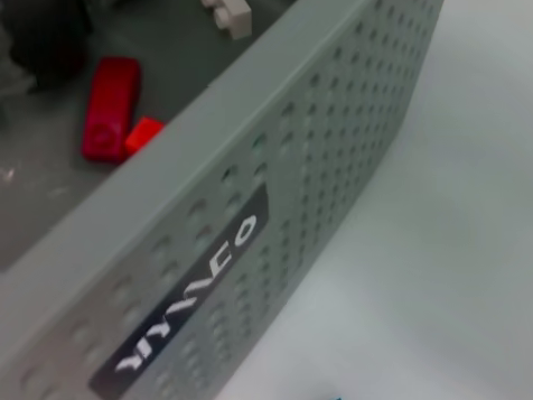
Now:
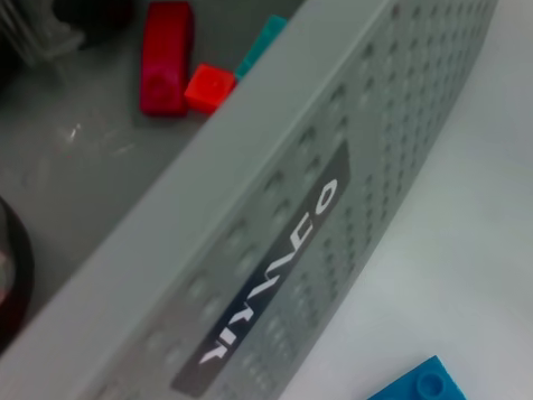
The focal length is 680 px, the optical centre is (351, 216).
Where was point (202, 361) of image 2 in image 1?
[118, 367]
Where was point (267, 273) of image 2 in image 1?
[185, 293]
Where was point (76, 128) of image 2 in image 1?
[15, 167]
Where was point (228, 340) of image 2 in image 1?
[144, 351]
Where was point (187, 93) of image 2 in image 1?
[127, 141]
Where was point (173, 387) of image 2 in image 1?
[89, 386]
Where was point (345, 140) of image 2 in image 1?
[264, 183]
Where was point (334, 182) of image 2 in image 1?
[253, 218]
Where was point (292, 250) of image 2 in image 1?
[210, 275]
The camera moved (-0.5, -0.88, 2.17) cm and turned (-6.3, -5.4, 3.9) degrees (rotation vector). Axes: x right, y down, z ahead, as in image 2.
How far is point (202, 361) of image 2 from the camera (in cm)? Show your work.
Same point in image 1: (118, 367)
Lens distortion: small
With the camera's turn undone = (118, 367) rotated by (6.3, 5.4, -3.9) degrees = (199, 300)
Parallax in y = 300 - 361 = -61 px
Pixels from centre = 300 - 216 = 84 px
Depth = (focal length × move down - pixels from centre × move ahead) / parallax = (680 × (-0.88) - 84 × 2.17) / (-61) = (-598.4 - 182.28) / (-61) = -780.68 / (-61) = 12.8 cm
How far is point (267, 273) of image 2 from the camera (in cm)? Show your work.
Same point in image 1: (185, 293)
Lens distortion: small
With the camera's turn undone = (185, 293) rotated by (6.3, 5.4, -3.9) degrees = (255, 226)
Parallax in y = 226 - 273 = -47 px
Pixels from centre = 226 - 216 = 10 px
Depth = (focal length × move down - pixels from centre × move ahead) / parallax = (680 × (-0.88) - 10 × 2.17) / (-47) = (-598.4 - 21.7) / (-47) = -620.1 / (-47) = 13.2 cm
